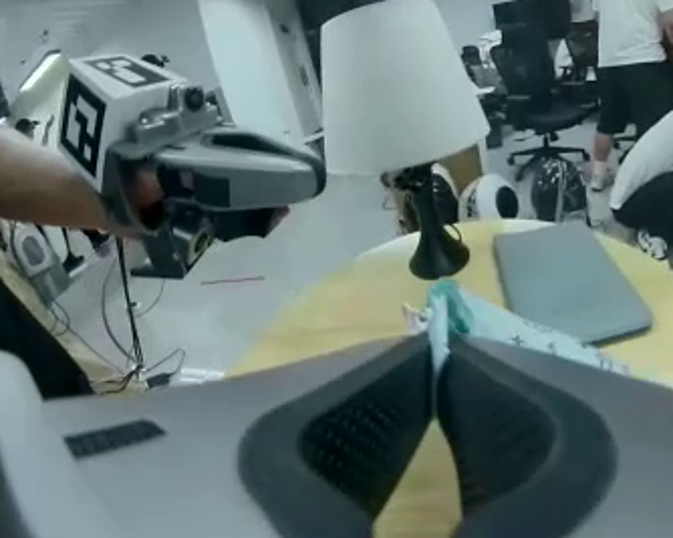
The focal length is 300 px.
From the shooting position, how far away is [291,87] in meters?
3.998

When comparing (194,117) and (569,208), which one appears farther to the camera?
(569,208)

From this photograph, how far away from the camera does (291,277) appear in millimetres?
2137

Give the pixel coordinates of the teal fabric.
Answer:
(462,323)

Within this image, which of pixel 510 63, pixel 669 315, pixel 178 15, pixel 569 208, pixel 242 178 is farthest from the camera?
pixel 178 15

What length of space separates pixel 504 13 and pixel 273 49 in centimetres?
348.8

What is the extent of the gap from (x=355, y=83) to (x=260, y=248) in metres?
2.419

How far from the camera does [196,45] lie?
258.0 centimetres

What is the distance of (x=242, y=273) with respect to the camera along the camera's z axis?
7.856ft

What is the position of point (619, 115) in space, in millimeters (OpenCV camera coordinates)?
(1592, -808, 1075)

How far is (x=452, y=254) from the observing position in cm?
43.1

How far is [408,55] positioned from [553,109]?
7.463ft

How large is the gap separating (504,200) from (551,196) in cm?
24.1

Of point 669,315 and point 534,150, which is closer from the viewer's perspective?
point 669,315

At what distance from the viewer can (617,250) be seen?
0.310m

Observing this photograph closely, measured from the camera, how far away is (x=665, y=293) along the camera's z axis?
23.1 centimetres

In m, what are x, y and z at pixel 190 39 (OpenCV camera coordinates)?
(-1.660, -2.151, 2.555)

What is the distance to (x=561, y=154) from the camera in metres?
1.919
